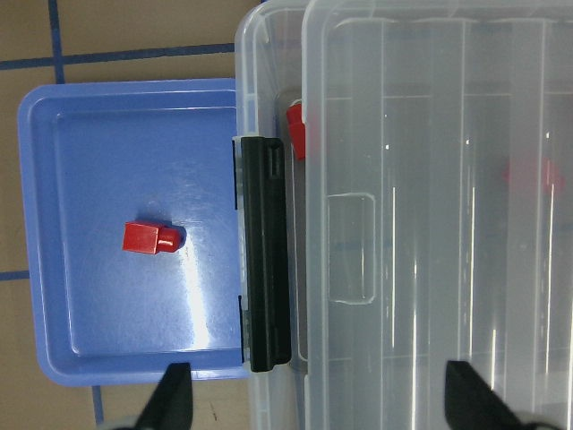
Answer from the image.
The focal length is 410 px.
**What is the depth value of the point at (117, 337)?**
48.4 centimeters

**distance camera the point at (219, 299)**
48.4 centimeters

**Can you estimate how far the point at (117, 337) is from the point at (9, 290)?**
13.6 centimeters

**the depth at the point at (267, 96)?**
32.6 centimeters

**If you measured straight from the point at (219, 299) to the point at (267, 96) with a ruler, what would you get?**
25.7 centimeters

